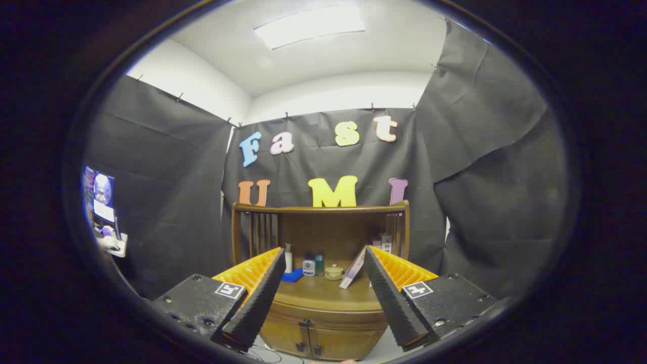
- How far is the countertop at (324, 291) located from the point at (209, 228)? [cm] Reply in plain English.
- My estimate is 113.5 cm.
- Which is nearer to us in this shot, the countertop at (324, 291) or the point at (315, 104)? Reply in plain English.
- Pretty sure it's the countertop at (324, 291).
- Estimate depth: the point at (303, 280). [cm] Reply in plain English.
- Looks like 63.5 cm.
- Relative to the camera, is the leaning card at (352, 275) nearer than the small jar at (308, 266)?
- Yep
